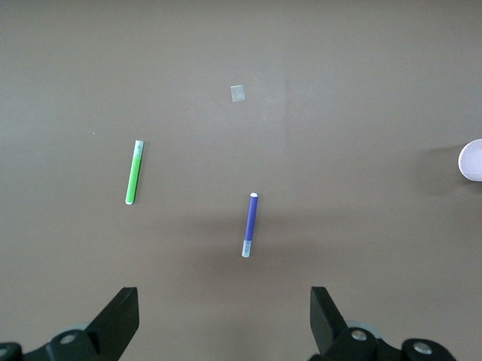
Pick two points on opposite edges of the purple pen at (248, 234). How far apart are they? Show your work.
Real size ≈ 13.3 cm
Edge pixels: (245, 257), (254, 193)
Size in pixels = √((254 - 245)² + (257 - 193)²) = 65 px
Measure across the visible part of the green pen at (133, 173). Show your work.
Real size ≈ 13.1 cm
Edge pixels: (129, 204), (139, 140)
Size in pixels = √((139 - 129)² + (204 - 140)²) = 65 px
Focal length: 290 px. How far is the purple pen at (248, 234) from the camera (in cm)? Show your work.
Distance from the camera = focal length × real size / size in pixels = 290 × 13.3 / 65 = 59.3 cm
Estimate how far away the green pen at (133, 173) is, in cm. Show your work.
Distance from the camera = focal length × real size / size in pixels = 290 × 13.1 / 65 = 58.4 cm
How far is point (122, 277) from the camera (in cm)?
61.4
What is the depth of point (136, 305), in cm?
15.2
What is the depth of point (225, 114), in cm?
56.1
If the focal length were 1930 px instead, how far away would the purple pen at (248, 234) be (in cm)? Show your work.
Distance from the camera = focal length × real size / size in pixels = 1930 × 13.3 / 65 = 394.9 cm
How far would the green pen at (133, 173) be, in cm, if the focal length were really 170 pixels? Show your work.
Distance from the camera = focal length × real size / size in pixels = 170 × 13.1 / 65 = 34.3 cm
